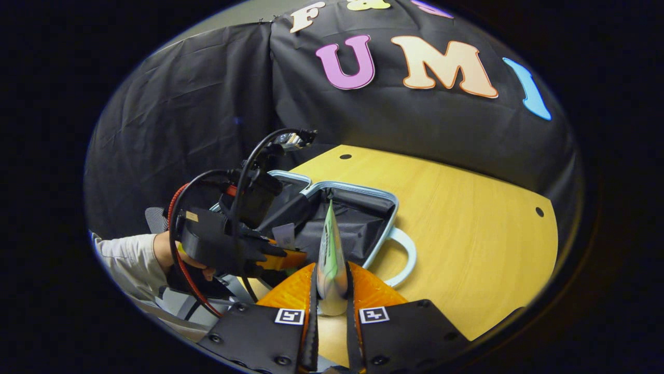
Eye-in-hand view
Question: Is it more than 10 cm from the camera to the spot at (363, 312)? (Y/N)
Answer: N

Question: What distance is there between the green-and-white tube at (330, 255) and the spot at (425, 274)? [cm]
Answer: Around 27.4 cm.

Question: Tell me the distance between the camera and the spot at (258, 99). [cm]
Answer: Roughly 75.6 cm.

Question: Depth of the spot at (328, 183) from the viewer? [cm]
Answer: I'd estimate 45.0 cm.

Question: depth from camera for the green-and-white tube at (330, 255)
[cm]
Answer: Close to 9.6 cm.

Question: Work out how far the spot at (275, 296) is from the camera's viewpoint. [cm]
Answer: The depth is 7.9 cm.

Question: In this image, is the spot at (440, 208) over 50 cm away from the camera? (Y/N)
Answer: N

